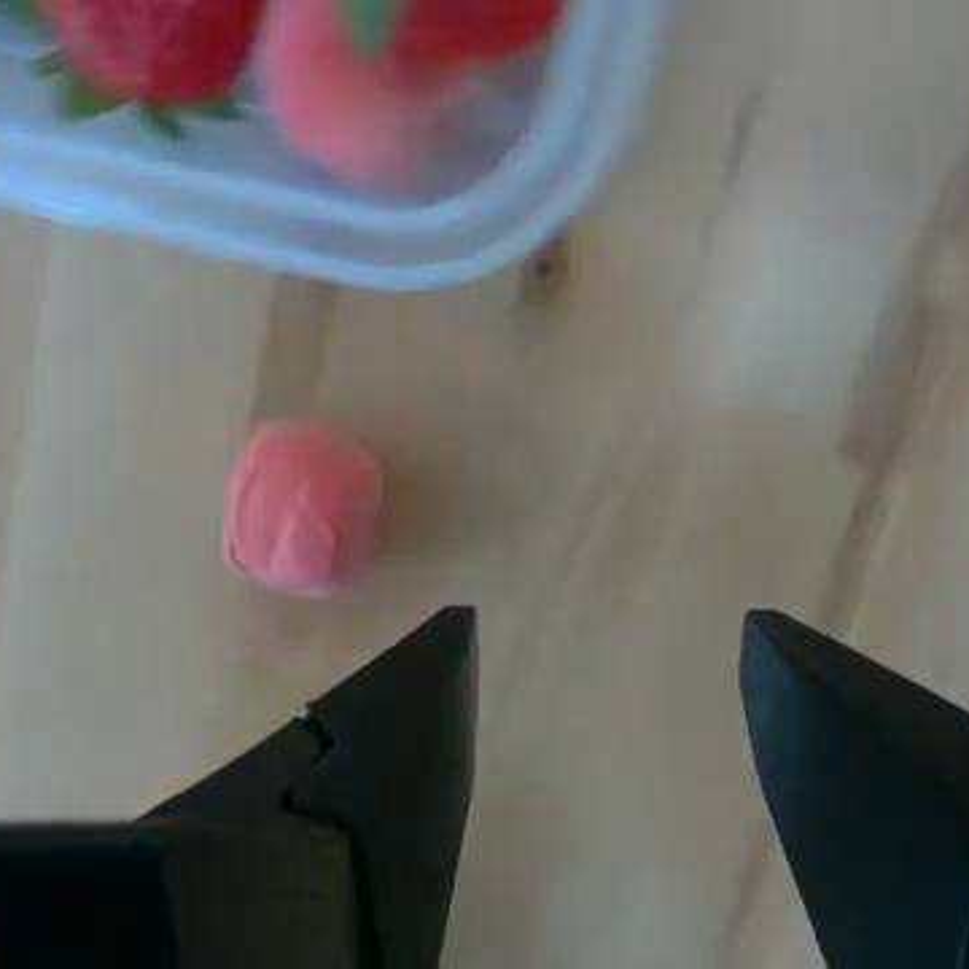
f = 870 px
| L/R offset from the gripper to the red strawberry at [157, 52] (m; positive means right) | -0.067 |
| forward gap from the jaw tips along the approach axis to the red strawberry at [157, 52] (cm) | 5.0 |
